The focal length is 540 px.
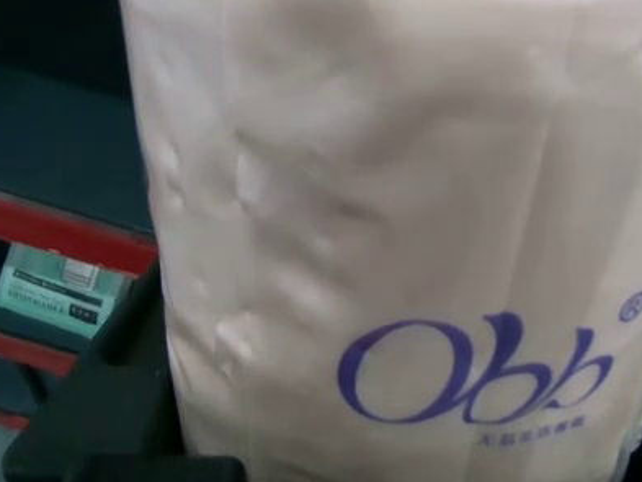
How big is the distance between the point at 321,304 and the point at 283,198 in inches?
0.54

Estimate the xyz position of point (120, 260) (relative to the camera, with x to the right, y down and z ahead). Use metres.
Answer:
(-0.167, 0.016, 0.456)

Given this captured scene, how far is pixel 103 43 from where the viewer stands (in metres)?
0.519

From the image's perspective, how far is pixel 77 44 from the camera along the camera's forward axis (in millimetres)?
521

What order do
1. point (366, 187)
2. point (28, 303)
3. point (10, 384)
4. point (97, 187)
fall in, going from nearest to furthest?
point (366, 187) → point (97, 187) → point (28, 303) → point (10, 384)

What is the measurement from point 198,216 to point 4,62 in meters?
0.566

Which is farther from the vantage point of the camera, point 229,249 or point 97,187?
point 97,187

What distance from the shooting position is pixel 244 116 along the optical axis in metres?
0.059

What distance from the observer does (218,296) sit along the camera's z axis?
7.1 cm

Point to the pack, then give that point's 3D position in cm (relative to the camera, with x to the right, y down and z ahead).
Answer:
[459,213], at (1.5, -0.3, 5.6)

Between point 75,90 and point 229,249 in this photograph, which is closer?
point 229,249

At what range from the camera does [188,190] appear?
0.067m

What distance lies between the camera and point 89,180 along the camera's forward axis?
471 mm

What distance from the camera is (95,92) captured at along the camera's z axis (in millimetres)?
523

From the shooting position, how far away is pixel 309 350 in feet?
0.221

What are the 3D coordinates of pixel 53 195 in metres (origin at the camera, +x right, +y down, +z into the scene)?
(-0.224, -0.039, 0.457)

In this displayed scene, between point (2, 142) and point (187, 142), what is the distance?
497 mm
